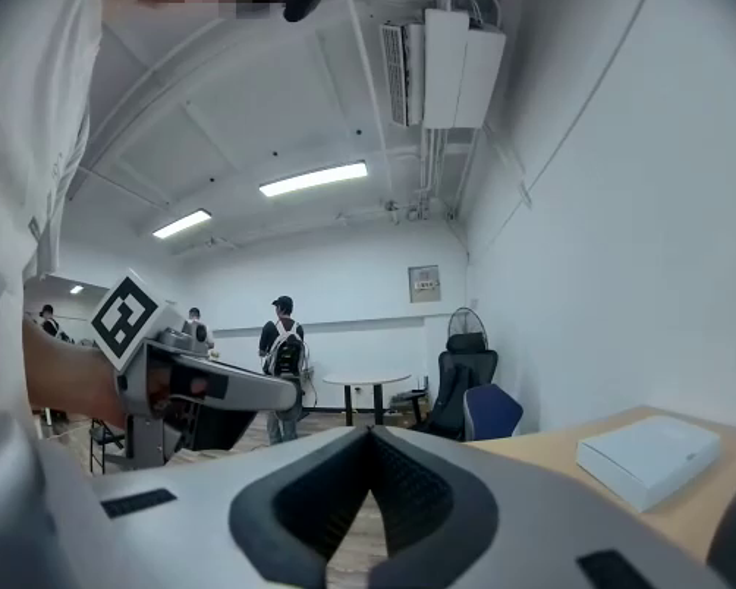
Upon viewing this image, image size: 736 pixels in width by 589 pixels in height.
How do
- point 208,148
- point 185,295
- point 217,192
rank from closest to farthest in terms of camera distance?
point 208,148, point 217,192, point 185,295

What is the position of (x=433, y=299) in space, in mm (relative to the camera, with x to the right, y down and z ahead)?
(960, 67, 3175)

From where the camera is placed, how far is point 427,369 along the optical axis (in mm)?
2959

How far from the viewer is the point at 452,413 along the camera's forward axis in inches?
52.28

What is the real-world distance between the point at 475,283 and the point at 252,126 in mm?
3358

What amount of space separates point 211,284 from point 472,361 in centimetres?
456.5

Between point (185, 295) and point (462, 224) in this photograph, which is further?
point (185, 295)

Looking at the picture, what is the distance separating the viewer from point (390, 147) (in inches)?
90.41

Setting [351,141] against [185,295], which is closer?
[351,141]

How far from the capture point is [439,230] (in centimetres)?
338.8

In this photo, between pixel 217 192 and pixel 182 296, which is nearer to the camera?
pixel 217 192

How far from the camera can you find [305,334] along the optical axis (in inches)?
133.33

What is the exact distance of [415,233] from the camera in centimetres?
343.3

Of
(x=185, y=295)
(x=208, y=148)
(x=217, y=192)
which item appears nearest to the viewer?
(x=208, y=148)

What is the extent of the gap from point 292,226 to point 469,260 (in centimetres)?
284.7

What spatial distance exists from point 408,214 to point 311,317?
7.265ft

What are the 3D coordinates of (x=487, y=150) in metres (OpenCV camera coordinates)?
(1.225, -1.541, 1.955)

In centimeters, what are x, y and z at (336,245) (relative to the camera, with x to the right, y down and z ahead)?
(-51.2, -80.4, 357.3)

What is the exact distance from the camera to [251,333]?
348.7cm

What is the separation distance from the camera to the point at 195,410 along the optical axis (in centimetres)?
16.0

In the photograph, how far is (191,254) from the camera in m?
4.03

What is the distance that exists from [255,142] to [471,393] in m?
3.20

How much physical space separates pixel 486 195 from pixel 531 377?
76.43 inches
